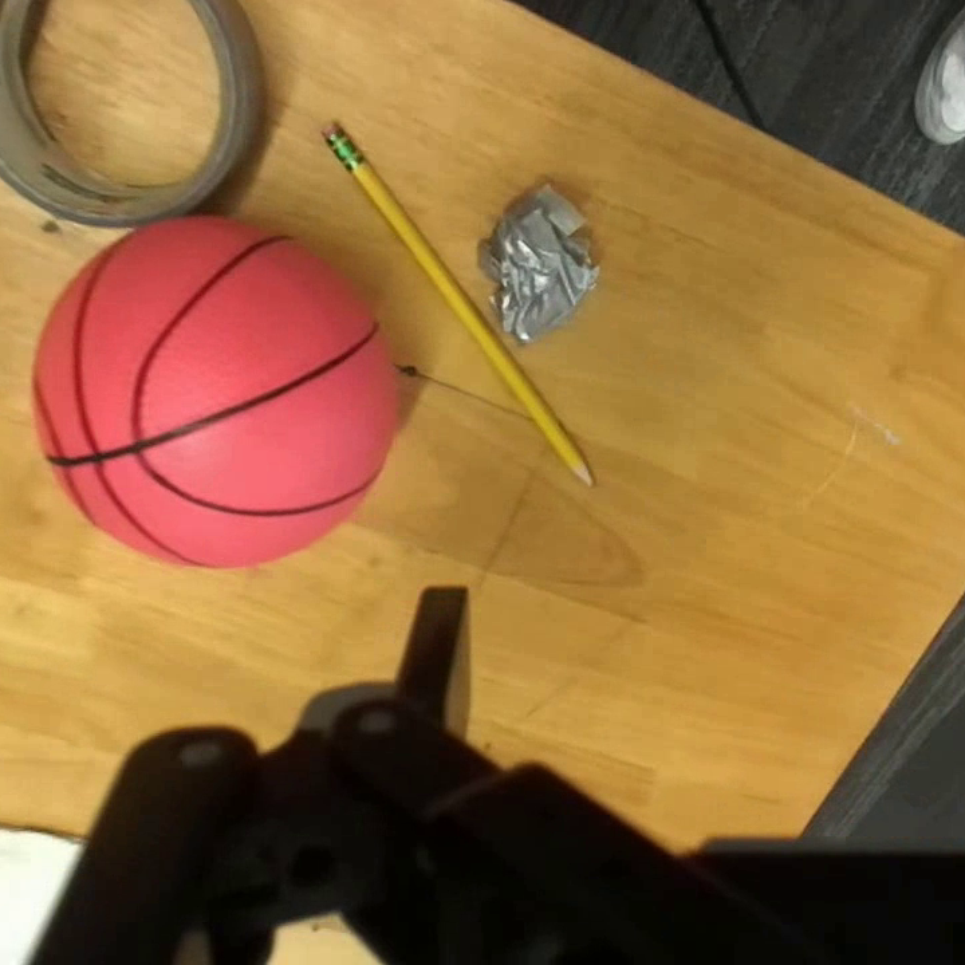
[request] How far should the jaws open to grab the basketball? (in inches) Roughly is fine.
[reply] To fit around the basketball, the fingers should spread 4 inches.
